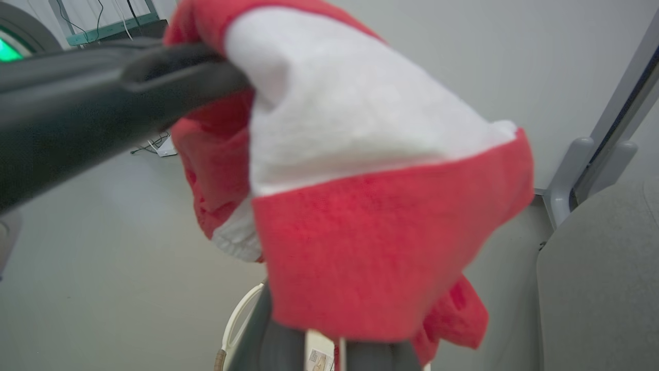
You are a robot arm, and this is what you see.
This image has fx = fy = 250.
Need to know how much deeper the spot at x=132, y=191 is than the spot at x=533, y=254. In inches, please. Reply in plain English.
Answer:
I'd say 16.1 inches.
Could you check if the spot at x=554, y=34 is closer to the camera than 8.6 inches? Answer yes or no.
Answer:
No.
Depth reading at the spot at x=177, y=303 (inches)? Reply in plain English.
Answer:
That's 24.1 inches.
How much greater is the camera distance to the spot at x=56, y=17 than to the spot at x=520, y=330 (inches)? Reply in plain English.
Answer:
by 22.9 inches
